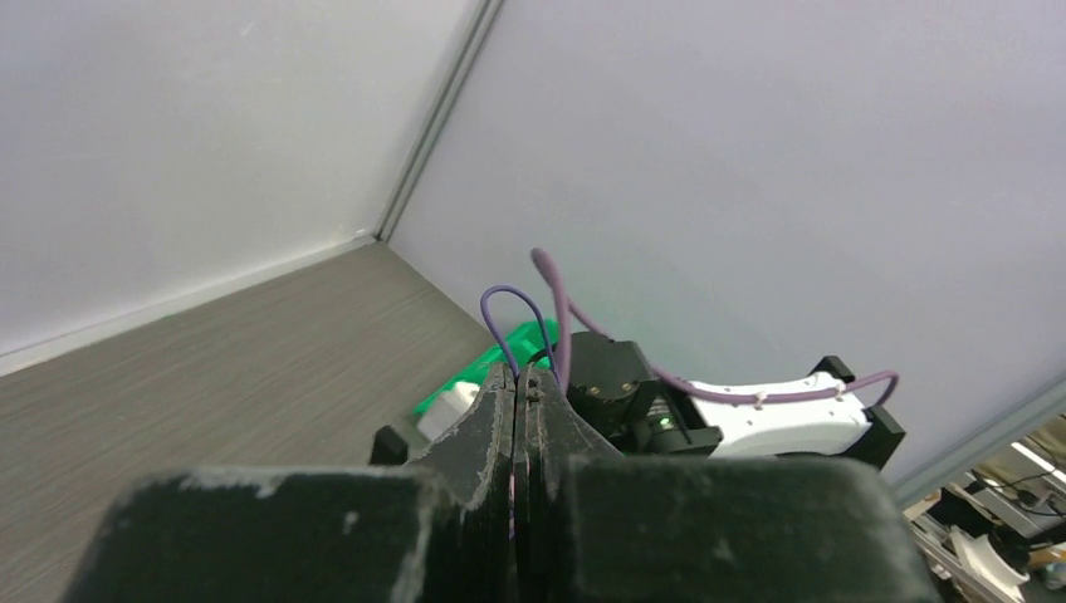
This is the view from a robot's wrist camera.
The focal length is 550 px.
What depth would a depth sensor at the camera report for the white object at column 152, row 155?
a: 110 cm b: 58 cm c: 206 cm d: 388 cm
b

